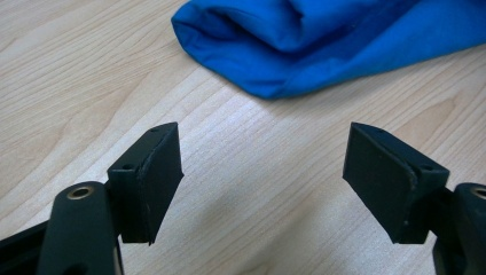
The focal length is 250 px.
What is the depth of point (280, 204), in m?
0.123
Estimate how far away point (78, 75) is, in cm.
16.6
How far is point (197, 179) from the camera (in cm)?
13.0
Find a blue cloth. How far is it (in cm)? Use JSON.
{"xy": [288, 47], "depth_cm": 15.2}
